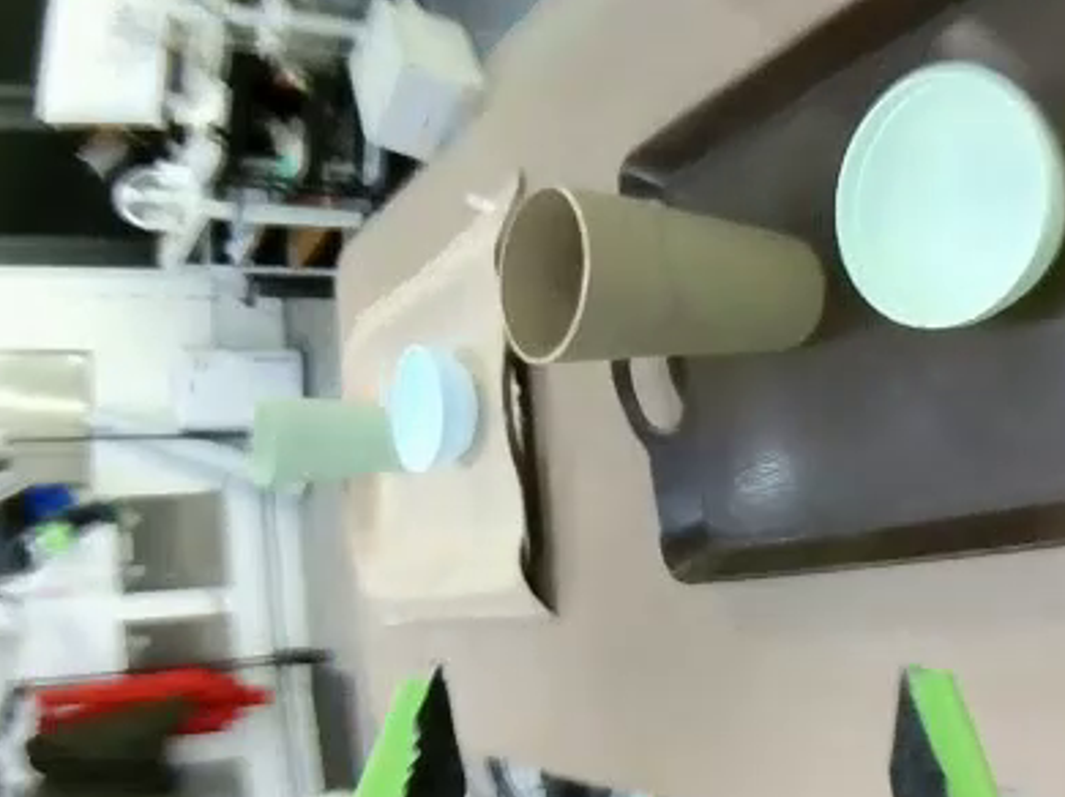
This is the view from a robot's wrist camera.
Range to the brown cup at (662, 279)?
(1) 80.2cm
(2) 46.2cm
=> (2) 46.2cm
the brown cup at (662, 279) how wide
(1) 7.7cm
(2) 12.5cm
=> (1) 7.7cm
